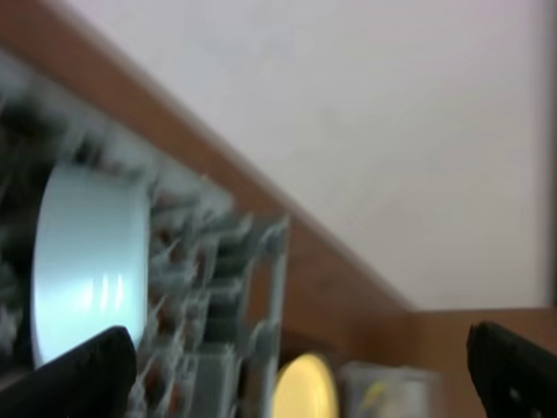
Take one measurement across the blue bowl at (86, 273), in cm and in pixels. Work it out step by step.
Physical size ≈ 5.6 cm
Edge pixels: (32, 264), (147, 267)
Size in pixels = √((147 − 32)² + (267 − 264)²) = 115 px
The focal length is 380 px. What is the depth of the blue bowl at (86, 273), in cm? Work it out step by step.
Depth = focal length × physical size ÷ size in pixels = 380 × 5.6 ÷ 115 = 18.5 cm
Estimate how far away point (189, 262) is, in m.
0.379
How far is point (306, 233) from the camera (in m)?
0.639
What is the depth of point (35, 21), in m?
0.302
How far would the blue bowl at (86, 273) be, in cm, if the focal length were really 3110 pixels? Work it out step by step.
Depth = focal length × physical size ÷ size in pixels = 3110 × 5.6 ÷ 115 = 151.4 cm
